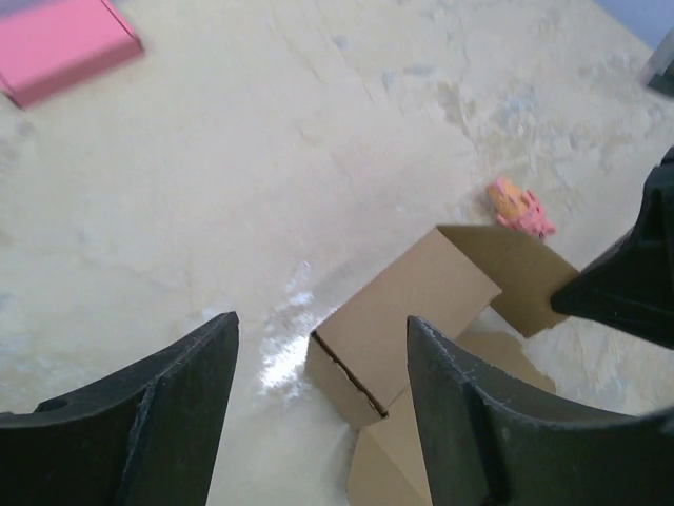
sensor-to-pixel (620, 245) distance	0.232m
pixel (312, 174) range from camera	0.395m
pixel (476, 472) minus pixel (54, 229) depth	-0.272m
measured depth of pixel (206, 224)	0.365m
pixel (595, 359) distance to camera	0.363m
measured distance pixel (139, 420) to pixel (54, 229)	0.347m
